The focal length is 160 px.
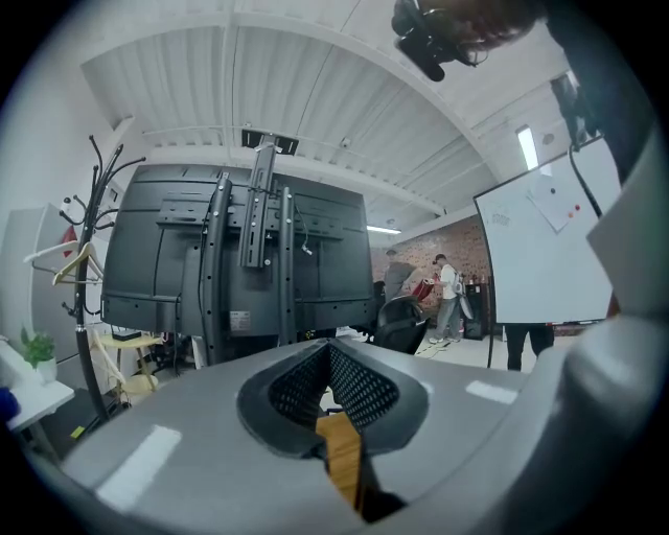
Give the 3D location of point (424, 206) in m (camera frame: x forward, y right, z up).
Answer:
(2.650, 1.765, 1.127)

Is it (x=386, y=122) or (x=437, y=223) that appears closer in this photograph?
(x=386, y=122)

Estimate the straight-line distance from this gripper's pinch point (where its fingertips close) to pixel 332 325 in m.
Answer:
0.476

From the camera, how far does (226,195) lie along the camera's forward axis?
385 millimetres

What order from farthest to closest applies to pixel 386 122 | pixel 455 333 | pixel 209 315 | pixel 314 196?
pixel 455 333, pixel 386 122, pixel 314 196, pixel 209 315

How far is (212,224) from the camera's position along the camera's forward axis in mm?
351

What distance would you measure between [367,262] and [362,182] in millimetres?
1842

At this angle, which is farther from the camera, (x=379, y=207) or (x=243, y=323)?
(x=379, y=207)

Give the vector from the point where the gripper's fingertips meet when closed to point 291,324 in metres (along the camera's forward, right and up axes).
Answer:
(0.294, -0.119, -0.106)

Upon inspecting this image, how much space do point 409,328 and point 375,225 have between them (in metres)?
3.061

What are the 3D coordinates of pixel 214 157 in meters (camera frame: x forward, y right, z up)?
(1.363, -1.361, 1.259)

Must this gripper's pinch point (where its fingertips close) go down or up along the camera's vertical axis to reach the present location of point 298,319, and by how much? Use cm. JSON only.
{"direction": "down", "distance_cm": 13.0}

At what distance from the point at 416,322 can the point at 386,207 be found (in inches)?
106.96

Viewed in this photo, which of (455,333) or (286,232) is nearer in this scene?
(286,232)

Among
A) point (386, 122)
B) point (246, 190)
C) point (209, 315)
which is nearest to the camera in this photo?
point (209, 315)

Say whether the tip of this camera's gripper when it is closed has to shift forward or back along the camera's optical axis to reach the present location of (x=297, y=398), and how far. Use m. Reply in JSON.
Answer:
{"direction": "back", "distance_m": 0.036}

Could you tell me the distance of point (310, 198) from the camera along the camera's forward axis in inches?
24.65

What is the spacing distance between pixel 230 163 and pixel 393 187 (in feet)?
7.814

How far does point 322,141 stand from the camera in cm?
158.0

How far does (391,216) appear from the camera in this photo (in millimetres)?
3264

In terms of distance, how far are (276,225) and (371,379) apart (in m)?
0.487

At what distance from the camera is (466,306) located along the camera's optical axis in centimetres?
216.5

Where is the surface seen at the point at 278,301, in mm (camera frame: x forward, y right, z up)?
(414, -147, -99)

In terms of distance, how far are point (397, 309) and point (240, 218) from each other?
2.548 ft

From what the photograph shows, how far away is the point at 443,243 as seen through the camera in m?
2.957

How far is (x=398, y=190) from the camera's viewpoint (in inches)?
93.34

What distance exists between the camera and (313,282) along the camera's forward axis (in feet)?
1.907
